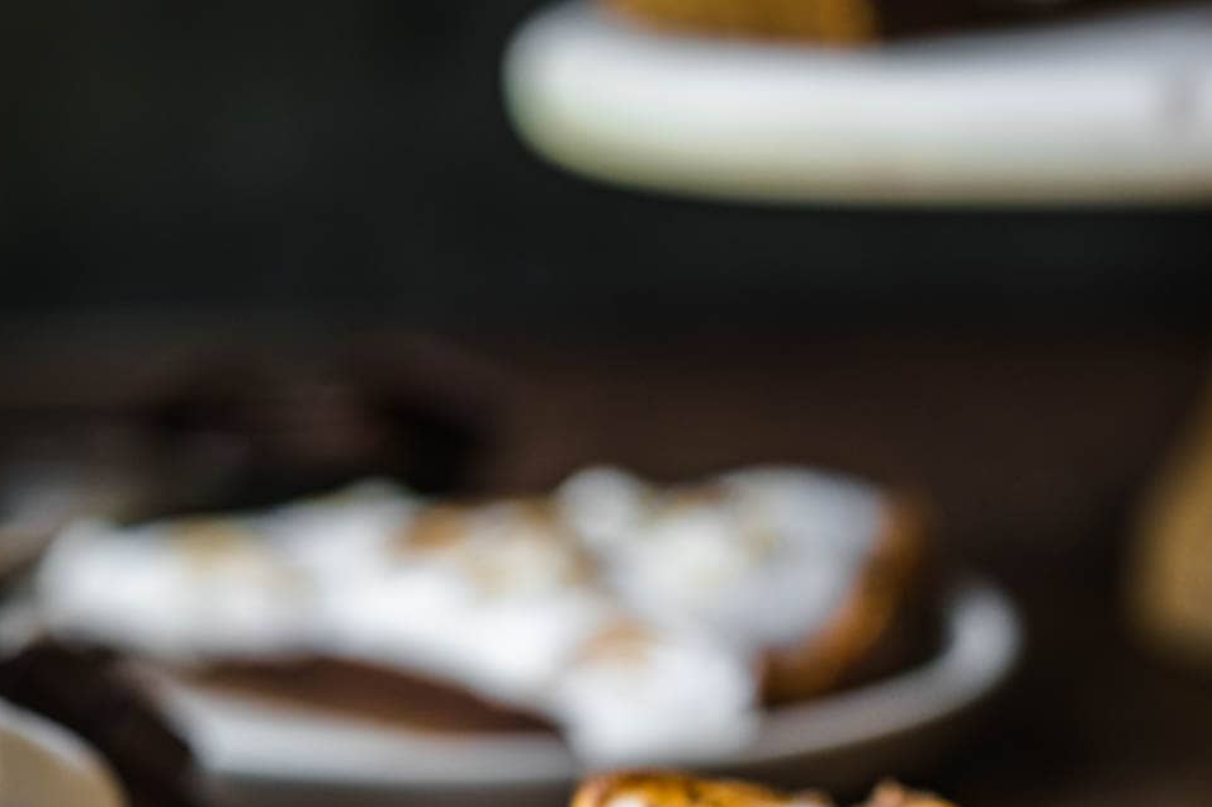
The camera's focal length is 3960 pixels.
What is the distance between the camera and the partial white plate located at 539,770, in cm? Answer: approx. 69.5 cm
